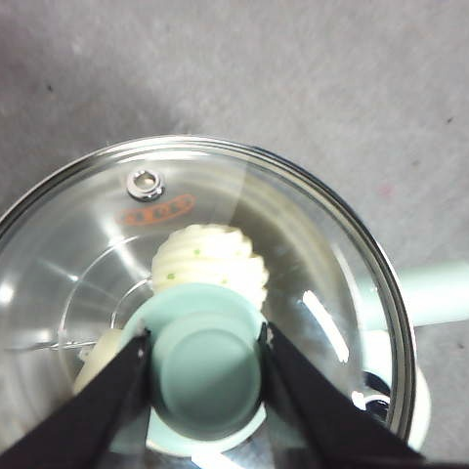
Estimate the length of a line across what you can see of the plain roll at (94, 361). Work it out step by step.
Actual size ≈ 3.2 cm
Endpoints: (73, 389), (120, 330)
Size in pixels = √((120 − 73)² + (389 − 330)²) = 75 px
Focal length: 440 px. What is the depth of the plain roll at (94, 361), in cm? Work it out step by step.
Depth = focal length × actual size / size in pixels = 440 × 3.2 / 75 = 18.8 cm
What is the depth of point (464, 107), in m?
0.378
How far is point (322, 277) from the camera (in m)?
0.183
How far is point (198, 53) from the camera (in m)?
0.349
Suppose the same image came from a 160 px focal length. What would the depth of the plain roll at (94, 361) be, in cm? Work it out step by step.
Depth = focal length × actual size / size in pixels = 160 × 3.2 / 75 = 6.8 cm
